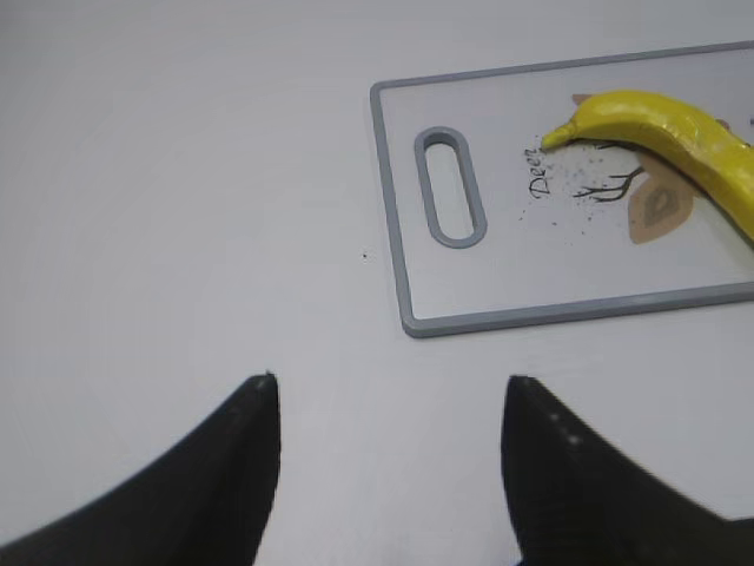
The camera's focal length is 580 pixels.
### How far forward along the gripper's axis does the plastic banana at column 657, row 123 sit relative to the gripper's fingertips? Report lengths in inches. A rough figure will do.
About 12 inches

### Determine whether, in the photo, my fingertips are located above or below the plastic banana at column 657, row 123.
Below

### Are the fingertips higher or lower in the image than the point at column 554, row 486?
Higher

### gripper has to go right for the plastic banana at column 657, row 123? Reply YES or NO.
YES

